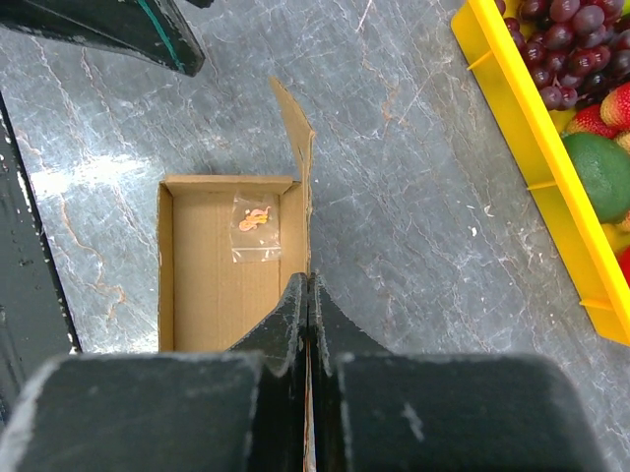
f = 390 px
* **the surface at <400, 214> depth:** 346 mm.
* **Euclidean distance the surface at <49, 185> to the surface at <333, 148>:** 228 mm.
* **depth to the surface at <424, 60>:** 351 mm.
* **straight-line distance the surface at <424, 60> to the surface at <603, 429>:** 406 mm.
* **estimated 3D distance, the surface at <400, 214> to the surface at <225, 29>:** 217 mm.
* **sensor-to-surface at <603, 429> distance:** 385 mm.
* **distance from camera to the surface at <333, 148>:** 336 mm.
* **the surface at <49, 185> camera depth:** 295 mm.
